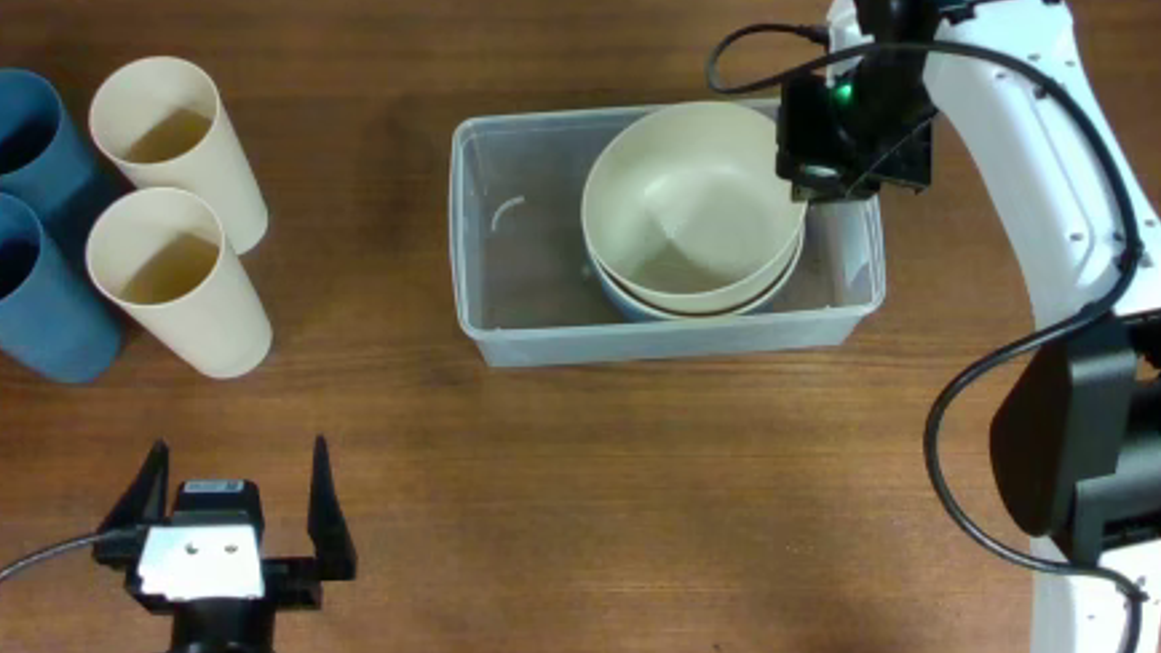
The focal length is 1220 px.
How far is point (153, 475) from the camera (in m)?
0.743
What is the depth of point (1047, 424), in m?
0.541
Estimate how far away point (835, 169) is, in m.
0.778
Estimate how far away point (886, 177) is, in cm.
78.1
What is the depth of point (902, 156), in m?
0.789
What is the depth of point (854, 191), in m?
0.798
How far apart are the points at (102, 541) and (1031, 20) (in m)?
0.575
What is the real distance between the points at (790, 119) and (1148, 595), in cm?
34.9
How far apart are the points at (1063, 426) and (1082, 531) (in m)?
0.065
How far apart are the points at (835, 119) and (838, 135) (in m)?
0.010
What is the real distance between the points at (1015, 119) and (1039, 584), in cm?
24.1
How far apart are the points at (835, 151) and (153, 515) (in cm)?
48.3
